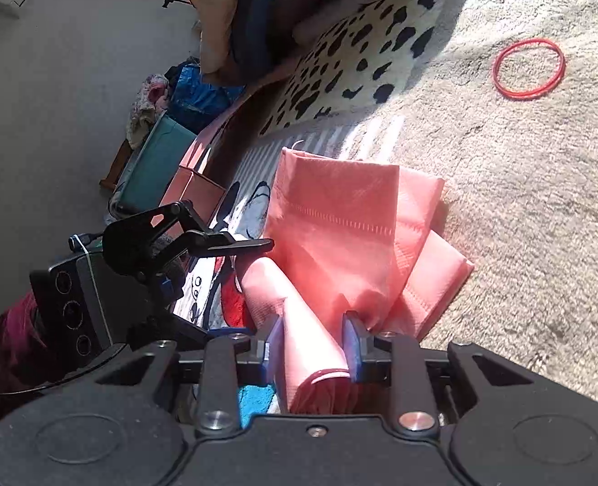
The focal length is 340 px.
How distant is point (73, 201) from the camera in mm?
1644

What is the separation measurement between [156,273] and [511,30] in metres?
0.282

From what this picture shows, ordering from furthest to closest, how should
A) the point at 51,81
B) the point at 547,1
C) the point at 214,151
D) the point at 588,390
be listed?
the point at 51,81
the point at 214,151
the point at 547,1
the point at 588,390

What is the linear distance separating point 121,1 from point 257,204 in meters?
2.162

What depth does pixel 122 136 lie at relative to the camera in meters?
1.700

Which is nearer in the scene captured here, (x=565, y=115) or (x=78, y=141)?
(x=565, y=115)

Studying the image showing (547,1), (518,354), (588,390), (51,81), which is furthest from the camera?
(51,81)

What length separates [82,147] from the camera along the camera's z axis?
161.2 centimetres

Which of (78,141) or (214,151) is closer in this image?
(214,151)

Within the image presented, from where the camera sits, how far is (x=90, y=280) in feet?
0.752

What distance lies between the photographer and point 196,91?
141.4cm

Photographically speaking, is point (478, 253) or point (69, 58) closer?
point (478, 253)

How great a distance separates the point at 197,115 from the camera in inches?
57.00

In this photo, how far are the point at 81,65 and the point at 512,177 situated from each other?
2220mm

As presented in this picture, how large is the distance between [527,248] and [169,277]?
0.227 metres

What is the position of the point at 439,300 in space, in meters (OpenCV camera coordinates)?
(0.053, 0.022, 0.118)

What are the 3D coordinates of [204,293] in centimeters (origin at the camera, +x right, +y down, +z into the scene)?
(-10.7, 5.7, 36.9)

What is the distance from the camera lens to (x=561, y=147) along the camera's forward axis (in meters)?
0.093

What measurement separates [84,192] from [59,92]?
2.120ft

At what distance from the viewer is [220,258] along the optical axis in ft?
1.187

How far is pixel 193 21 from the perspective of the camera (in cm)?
169.7

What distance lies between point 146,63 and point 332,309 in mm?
2087

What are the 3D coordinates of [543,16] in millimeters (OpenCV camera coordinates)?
(129, -123, 113)
